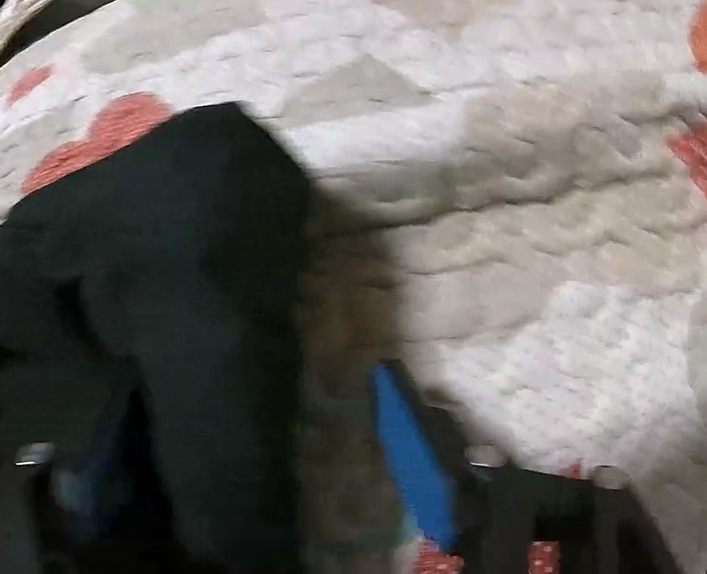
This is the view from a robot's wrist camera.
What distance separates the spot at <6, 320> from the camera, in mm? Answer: 106 mm
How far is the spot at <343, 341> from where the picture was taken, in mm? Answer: 155 mm
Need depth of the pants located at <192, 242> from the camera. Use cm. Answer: 11 cm
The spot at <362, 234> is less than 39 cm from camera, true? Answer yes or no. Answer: yes
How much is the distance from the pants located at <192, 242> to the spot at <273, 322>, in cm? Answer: 3 cm
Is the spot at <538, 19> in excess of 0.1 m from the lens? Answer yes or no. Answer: yes
